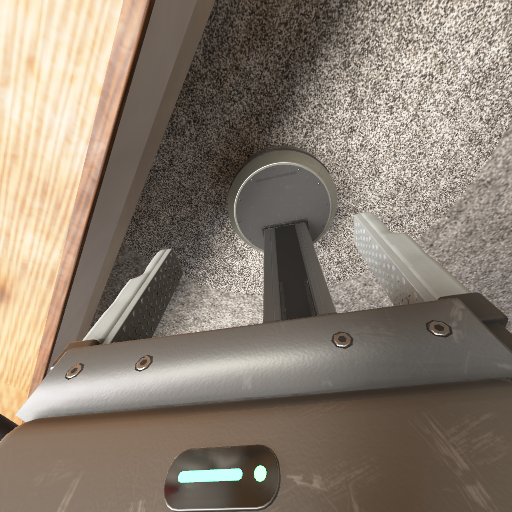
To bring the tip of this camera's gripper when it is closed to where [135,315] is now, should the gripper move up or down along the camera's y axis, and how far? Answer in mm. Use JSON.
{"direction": "down", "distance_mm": 33}

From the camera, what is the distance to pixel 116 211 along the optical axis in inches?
35.65

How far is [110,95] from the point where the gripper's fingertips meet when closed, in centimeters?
47.6

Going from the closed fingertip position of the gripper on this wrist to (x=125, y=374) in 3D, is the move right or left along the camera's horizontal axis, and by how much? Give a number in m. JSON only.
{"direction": "left", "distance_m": 0.037}

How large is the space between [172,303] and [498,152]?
2182mm

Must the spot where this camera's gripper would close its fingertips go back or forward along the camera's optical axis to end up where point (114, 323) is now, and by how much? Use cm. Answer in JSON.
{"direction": "back", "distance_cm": 5.1}

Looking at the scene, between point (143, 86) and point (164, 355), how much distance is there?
2.488 feet

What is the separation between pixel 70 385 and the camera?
6.3 centimetres

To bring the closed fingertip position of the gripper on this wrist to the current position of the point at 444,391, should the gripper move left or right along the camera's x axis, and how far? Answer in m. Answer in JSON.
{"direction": "right", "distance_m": 0.030}

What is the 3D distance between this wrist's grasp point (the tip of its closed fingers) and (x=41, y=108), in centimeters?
56.2

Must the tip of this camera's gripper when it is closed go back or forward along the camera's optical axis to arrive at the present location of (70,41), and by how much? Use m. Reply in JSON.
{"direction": "forward", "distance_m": 0.246}

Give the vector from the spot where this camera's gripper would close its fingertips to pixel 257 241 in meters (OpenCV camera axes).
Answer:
(0.004, -0.070, 1.135)

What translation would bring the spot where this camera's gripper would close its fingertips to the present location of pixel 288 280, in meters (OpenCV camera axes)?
(0.108, 0.091, 0.691)

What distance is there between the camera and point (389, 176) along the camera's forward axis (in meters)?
1.34

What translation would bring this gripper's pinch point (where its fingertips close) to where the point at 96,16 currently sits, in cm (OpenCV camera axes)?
(-25.2, -36.7, 22.9)

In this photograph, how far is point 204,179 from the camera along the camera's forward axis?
1.38 meters

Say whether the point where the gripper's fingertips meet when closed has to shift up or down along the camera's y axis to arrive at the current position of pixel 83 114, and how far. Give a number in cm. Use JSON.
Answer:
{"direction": "up", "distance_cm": 25.5}

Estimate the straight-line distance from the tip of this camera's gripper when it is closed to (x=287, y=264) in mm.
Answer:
784

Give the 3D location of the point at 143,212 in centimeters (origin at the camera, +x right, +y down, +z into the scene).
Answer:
(-68.8, -26.6, 149.7)

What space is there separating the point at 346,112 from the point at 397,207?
0.61 metres
